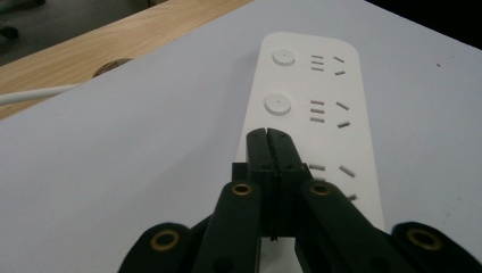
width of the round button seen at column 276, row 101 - 1.4cm
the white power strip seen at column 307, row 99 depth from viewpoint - 14.1cm
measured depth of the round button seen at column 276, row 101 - 13.6cm
